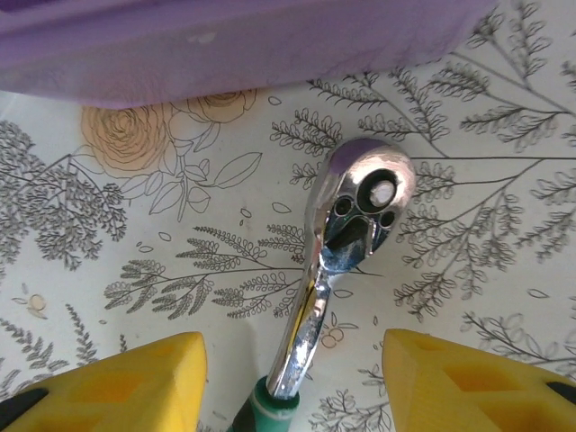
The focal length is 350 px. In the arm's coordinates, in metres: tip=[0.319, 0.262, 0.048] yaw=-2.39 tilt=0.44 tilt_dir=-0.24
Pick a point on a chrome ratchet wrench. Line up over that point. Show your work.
Chrome ratchet wrench: pixel (359, 205)
Spot straight below the gripper: (309, 322)
Gap right in the picture ≈ 0.016 m
Gap up in the picture ≈ 0.037 m
Picture right, in the arm's axes = (cos(yaw), sin(yaw)) = (cos(-2.39), sin(-2.39)) = (-0.731, -0.683)
Picture up, in the arm's axes = (-sin(yaw), cos(yaw)) = (0.683, -0.731)
Move = gap right × picture right + gap up × picture up = 0.016 × (-0.731, -0.683) + 0.037 × (0.683, -0.731) = (0.014, -0.038) m
New position = tip + move = (0.319, 0.262) + (0.014, -0.038) = (0.333, 0.224) m
Distance to move = √(0.014² + (-0.038)²) = 0.040 m
Lined up to begin with (within 0.02 m)? 0.040 ≥ 0.02, so no
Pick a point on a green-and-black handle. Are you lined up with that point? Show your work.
Green-and-black handle: pixel (265, 409)
Spot straight below the gripper: (309, 322)
Gap right in the picture ≈ -0.015 m
Gap up in the picture ≈ -0.029 m
Picture right, in the arm's axes = (cos(yaw), sin(yaw)) = (cos(-2.39), sin(-2.39)) = (-0.731, -0.683)
Picture up, in the arm's axes = (-sin(yaw), cos(yaw)) = (0.683, -0.731)
Move = gap right × picture right + gap up × picture up = -0.015 × (-0.731, -0.683) + (-0.029) × (0.683, -0.731) = (-0.009, 0.031) m
New position = tip + move = (0.319, 0.262) + (-0.009, 0.031) = (0.310, 0.293) m
Distance to move = √((-0.009)² + 0.031²) = 0.032 m
Lined up (within 0.02 m)? 0.032 ≥ 0.02, so no
